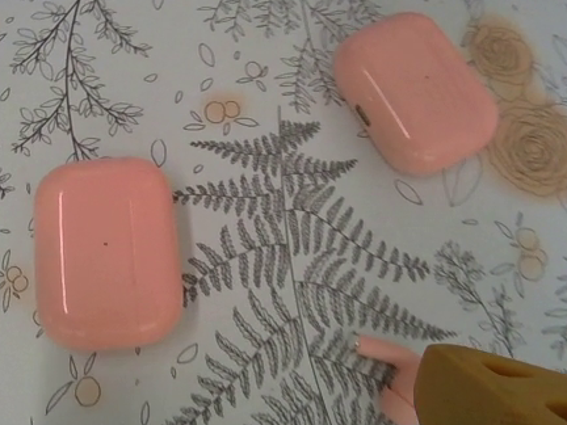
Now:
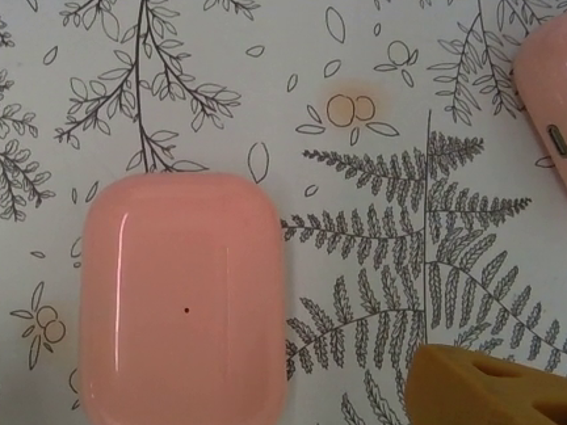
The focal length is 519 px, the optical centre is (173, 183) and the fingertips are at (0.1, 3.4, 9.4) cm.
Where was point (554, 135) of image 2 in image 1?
[360, 112]
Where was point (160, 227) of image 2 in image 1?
[86, 194]
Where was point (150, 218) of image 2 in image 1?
[79, 192]
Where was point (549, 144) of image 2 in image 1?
[360, 120]
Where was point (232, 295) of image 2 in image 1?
[139, 234]
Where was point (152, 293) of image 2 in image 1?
[84, 238]
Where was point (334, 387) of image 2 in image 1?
[226, 304]
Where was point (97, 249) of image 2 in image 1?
[44, 216]
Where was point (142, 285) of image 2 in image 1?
[76, 234]
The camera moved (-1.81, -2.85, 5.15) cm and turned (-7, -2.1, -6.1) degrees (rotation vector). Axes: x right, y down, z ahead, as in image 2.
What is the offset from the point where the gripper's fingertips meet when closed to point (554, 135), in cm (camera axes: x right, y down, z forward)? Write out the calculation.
In image 1: (360, 112)
Lens distortion: small
With the camera's turn undone = (360, 112) rotated by (7, 2.1, 6.1) degrees = (396, 67)
Parallax in x = 396 − 554 = -158 px
Pixels from centre = 396 − 173 = 223 px
Depth = (focal length × move right − pixels from centre × move ahead) / parallax = (519 × (-1.81) − 223 × 5.15) / (-158) = (-939.39 − 1148.45) / (-158) = -2087.84 / (-158) = 13.2 cm
Right of the camera = (x − centre x) × depth / focal length = (554 − 173) × 13.2 / 519 = 9.7 cm
Down from the camera = (y − centre y) × depth / focal length = (135 − 183) × 13.2 / 519 = -1.2 cm
Offset = (right, down, depth) − fingertips = (9.7, -1.2, 13.2) − (0.1, 3.4, 9.4) = (9.6, -4.6, 3.8) cm
Between the fingers? no
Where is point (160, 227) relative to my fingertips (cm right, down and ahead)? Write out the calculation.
In image 1: (86, 194)
Lens distortion: small
With the camera's turn undone = (86, 194) rotated by (7, 2.1, 6.1) degrees = (108, 122)
Parallax in y = 122 − 227 = -105 px
Pixels from centre = 122 − 183 = -61 px
Depth = (focal length × move down − pixels from centre × move ahead) / parallax = (519 × (-2.85) − (-61) × 5.15) / (-105) = (-1479.15 − (-314.15)) / (-105) = -1165 / (-105) = 11.1 cm
Right of the camera = (x − centre x) × depth / focal length = (160 − 173) × 11.1 / 519 = -0.3 cm
Down from the camera = (y − centre y) × depth / focal length = (227 − 183) × 11.1 / 519 = 0.9 cm
Offset = (right, down, depth) − fingertips = (-0.3, 0.9, 11.1) − (0.1, 3.4, 9.4) = (-0.4, -2.5, 1.7) cm
Between the fingers? no
